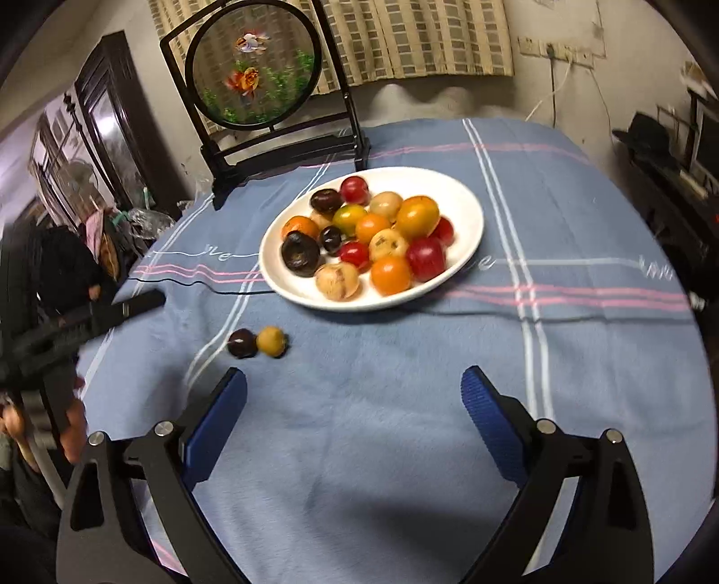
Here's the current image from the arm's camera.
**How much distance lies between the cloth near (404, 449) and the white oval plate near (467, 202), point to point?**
258 mm

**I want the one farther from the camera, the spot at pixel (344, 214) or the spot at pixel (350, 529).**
the spot at pixel (344, 214)

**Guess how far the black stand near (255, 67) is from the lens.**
370 mm

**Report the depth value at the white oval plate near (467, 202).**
283 mm

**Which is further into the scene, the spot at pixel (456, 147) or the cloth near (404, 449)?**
the spot at pixel (456, 147)

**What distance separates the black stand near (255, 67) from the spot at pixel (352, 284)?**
481 mm

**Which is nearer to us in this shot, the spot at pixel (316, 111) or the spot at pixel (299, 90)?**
the spot at pixel (299, 90)

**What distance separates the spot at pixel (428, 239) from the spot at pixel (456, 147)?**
301 mm

